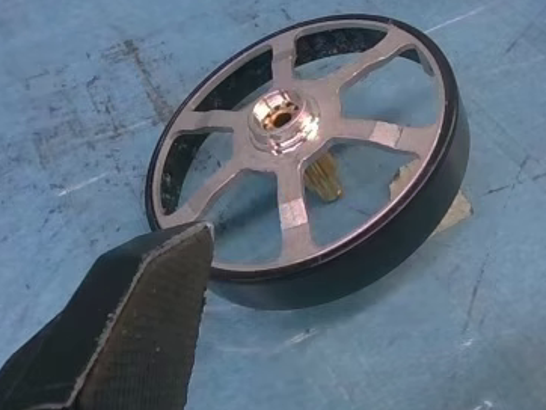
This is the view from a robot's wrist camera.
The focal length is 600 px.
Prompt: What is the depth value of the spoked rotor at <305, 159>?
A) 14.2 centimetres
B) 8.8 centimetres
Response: A) 14.2 centimetres

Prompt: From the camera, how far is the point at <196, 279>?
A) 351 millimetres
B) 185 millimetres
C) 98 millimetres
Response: C) 98 millimetres

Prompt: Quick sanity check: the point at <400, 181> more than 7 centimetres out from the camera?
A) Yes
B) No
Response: A) Yes

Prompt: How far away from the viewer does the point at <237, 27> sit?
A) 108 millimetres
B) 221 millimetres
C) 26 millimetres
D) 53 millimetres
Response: B) 221 millimetres

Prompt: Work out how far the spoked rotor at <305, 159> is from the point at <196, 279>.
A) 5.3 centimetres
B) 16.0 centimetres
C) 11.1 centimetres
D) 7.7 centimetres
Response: A) 5.3 centimetres

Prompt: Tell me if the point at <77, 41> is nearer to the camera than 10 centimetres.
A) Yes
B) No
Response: B) No

